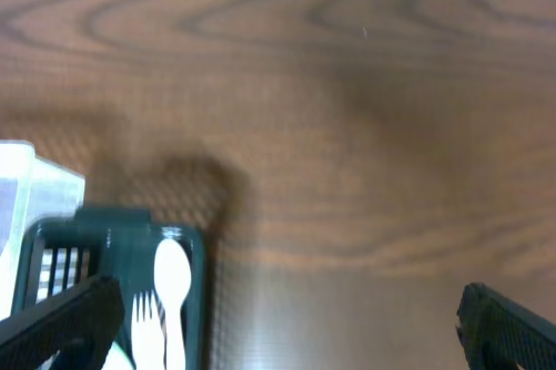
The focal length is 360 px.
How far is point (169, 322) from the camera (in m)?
0.31
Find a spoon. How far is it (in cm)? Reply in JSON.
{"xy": [173, 273], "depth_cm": 31.4}
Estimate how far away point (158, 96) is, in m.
0.36
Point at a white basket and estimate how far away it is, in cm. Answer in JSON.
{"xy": [3, 188], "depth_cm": 34.3}
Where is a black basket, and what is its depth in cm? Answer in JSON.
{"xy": [102, 243], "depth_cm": 32.5}
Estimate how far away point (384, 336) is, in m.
0.32
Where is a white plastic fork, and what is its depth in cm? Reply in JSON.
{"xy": [147, 330], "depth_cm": 30.1}
